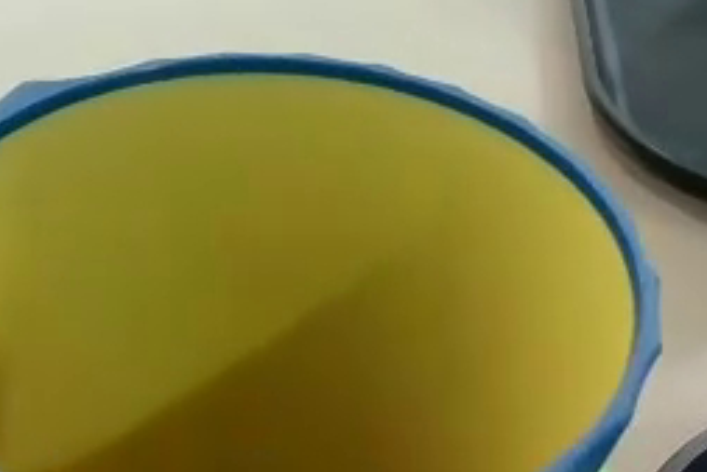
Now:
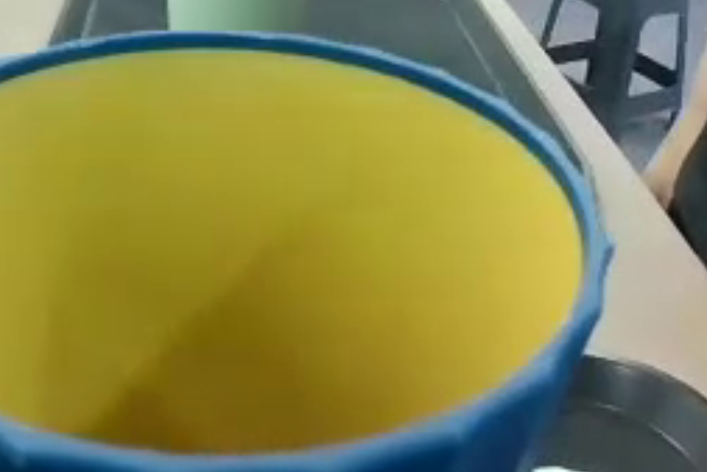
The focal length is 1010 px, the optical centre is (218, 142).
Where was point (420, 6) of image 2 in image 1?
out of view
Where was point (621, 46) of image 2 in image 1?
out of view
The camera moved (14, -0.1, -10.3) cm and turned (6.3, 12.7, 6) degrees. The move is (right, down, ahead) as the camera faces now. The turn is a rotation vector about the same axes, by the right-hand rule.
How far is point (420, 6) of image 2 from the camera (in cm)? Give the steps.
Same point in image 1: out of view, so can't triangulate
Depth ≈ 65.9 cm
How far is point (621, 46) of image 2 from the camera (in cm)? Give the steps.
Same point in image 1: out of view, so can't triangulate
Depth ≈ 225.7 cm
